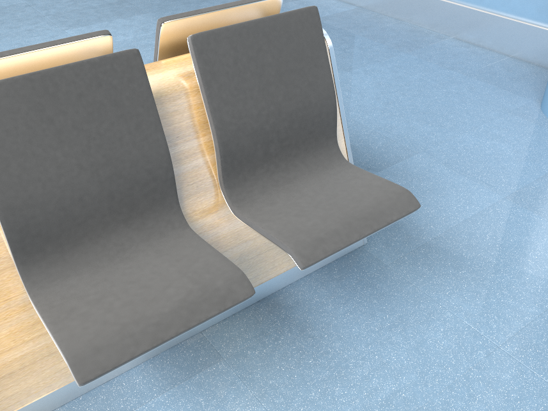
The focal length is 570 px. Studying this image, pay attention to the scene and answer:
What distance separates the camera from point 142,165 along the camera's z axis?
1617 millimetres

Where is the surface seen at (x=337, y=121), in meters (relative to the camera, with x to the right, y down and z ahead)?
(0.23, -0.31, 2.09)

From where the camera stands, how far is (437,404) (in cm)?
168

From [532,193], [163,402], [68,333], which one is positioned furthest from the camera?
[532,193]

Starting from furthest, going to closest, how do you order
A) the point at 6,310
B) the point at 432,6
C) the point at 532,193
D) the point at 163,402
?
the point at 432,6 > the point at 532,193 > the point at 163,402 > the point at 6,310

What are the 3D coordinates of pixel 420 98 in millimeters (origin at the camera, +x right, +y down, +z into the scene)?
(870, -638, 3373)

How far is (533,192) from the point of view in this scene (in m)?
2.56

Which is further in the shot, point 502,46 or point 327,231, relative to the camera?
point 502,46

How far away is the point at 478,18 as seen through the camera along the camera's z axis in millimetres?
3998

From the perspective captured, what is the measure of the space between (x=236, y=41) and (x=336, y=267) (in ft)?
3.02

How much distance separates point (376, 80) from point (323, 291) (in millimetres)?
1951

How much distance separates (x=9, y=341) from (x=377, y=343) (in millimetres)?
1110

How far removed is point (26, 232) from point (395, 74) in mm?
2771

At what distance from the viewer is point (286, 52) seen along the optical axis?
1838 mm

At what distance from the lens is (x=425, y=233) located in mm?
2325

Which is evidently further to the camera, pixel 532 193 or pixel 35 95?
pixel 532 193

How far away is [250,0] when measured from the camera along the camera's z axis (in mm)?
1943

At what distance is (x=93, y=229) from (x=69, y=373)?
443mm

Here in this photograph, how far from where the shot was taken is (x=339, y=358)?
181cm

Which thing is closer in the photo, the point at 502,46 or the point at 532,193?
the point at 532,193

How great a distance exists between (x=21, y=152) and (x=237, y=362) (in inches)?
35.4

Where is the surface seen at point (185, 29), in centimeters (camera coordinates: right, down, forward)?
(-29, -58, 185)

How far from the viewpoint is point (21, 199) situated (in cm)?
145
